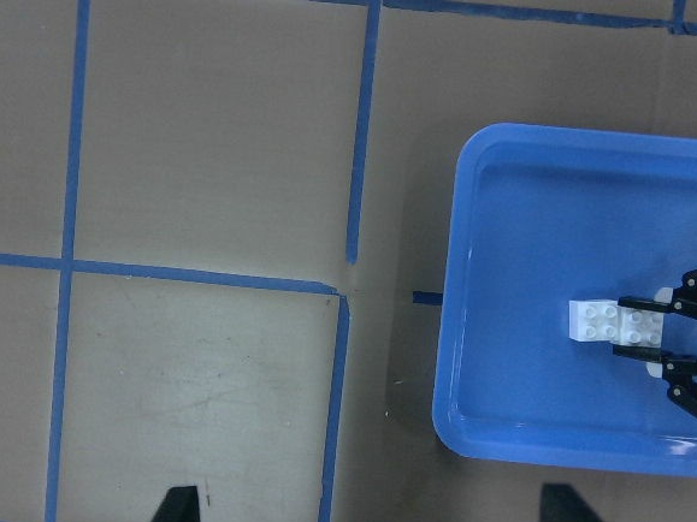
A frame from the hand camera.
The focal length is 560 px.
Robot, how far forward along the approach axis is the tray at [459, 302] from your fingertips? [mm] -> 282
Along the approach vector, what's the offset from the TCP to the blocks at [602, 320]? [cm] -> 28.8
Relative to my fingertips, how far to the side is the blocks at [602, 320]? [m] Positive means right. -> +0.207
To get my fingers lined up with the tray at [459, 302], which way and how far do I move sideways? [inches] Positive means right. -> +3.5
